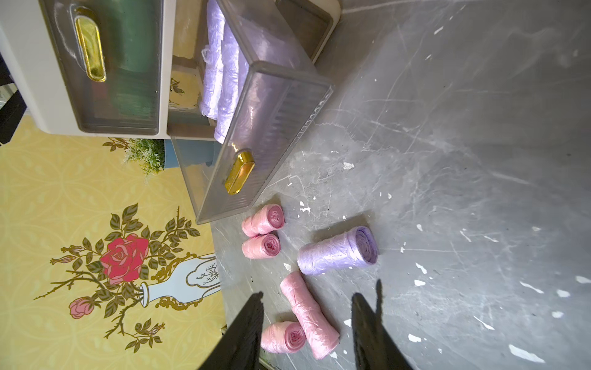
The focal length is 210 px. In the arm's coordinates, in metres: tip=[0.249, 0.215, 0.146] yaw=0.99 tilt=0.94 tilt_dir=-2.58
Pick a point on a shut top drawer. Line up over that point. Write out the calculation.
Shut top drawer: pixel (127, 64)
Where the gripper would land: (427, 235)
Error right in the image ≈ -0.180 m
Error up in the image ≈ 0.139 m
Image right, in the arm's axes = (cos(yaw), sin(yaw)) = (cos(0.99), sin(0.99)) = (0.549, 0.836)
Image up, in the arm's axes = (-sin(yaw), cos(yaw)) = (-0.836, 0.549)
Move = error right × image right + error up × image up = -0.180 × (0.549, 0.836) + 0.139 × (-0.836, 0.549) = (-0.215, -0.074) m
Target = tip + move = (0.249, 0.215) + (-0.215, -0.074) = (0.034, 0.141) m
Distance to move = √((-0.215)² + (-0.074)²) = 0.227 m
Lined up before moving (within 0.02 m)? 0.227 ≥ 0.02, so no
